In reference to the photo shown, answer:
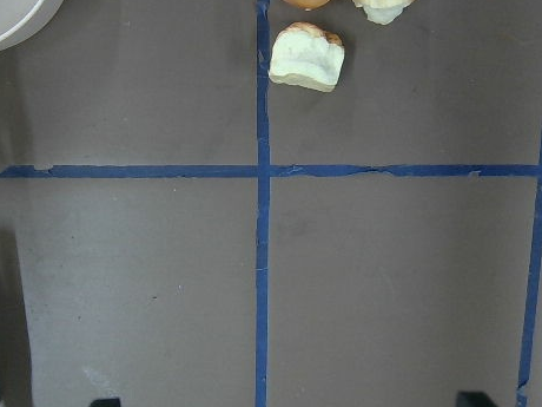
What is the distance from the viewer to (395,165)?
0.466m

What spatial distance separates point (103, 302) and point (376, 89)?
0.293m

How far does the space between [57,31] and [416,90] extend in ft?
0.966

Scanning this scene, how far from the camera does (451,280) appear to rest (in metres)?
0.485

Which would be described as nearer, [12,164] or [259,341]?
[12,164]

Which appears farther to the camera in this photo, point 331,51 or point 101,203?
point 101,203

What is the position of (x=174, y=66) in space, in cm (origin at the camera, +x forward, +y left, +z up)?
(44.1, 7.8, 11.1)

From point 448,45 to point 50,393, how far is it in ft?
1.481

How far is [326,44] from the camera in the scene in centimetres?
41.9

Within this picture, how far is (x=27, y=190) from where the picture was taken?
44.8 centimetres

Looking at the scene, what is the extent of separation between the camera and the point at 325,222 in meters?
0.469

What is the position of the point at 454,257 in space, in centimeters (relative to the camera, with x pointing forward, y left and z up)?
(48.2, -15.8, -4.7)

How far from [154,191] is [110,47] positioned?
12.1 cm

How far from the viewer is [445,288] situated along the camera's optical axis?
1.592 feet

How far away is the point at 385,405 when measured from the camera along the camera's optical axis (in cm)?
49.8

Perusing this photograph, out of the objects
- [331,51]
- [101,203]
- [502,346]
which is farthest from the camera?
[502,346]

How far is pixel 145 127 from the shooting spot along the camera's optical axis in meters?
0.447

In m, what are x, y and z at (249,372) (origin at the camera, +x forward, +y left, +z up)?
(0.485, 0.019, -0.150)

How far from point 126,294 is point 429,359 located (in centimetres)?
27.4

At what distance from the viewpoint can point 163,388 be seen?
1.582 ft

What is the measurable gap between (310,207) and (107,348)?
0.216 meters

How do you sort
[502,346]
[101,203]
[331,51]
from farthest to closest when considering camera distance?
1. [502,346]
2. [101,203]
3. [331,51]
